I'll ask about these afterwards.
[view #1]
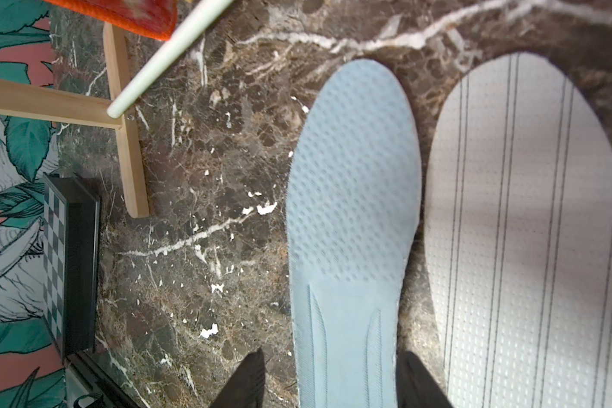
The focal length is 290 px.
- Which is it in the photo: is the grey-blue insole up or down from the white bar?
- Down.
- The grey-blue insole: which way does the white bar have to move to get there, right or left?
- Right.
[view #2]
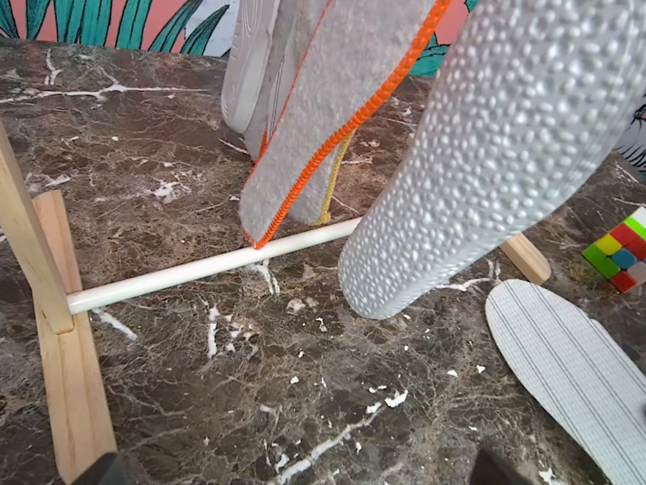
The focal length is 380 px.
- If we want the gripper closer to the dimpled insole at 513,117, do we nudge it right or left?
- Right.
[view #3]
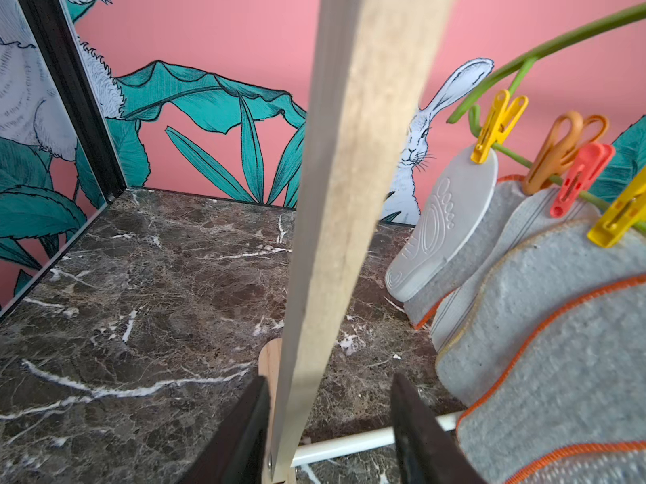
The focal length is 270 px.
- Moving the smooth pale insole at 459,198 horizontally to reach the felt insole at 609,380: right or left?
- Right.
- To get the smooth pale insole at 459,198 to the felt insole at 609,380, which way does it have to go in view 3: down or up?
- Down.
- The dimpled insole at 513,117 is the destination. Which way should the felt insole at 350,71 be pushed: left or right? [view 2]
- Right.
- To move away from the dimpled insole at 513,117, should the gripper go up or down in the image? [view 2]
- Down.
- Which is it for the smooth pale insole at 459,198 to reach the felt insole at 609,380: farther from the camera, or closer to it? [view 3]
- Closer.
